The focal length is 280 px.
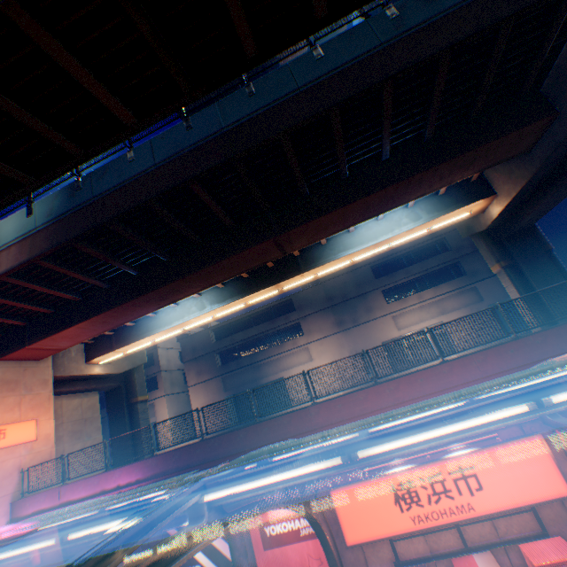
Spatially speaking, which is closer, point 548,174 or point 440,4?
point 440,4

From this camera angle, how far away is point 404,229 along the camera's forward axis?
16.1 m

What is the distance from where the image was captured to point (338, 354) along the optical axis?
30.7 m

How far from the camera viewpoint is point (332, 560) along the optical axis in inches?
320

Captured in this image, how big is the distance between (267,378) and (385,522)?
2399 cm

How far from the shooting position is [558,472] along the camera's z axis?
320 inches

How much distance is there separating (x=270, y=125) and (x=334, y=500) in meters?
12.6

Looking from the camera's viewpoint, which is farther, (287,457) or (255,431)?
(255,431)

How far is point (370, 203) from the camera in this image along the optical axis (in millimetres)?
11945

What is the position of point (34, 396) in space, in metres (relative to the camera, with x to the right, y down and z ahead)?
(-13.88, 6.29, 15.78)

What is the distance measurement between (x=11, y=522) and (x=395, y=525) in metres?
16.8

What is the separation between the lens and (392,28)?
348 inches

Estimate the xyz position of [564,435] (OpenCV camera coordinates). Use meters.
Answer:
(7.32, 3.95, 7.38)

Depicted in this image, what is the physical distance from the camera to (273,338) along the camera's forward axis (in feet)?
112

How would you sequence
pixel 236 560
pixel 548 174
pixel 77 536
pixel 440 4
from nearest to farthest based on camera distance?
pixel 77 536
pixel 440 4
pixel 236 560
pixel 548 174

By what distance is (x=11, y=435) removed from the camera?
46.3 ft

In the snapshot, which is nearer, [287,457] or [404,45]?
[287,457]

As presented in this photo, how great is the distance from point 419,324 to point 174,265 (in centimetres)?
2545

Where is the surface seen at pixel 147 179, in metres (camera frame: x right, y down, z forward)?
(-4.89, -3.74, 10.20)

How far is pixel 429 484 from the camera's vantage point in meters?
8.88

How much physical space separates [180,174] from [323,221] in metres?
5.90

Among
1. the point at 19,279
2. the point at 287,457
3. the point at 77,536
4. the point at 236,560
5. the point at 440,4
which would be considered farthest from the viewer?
the point at 19,279

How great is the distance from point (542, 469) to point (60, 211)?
18.4 meters
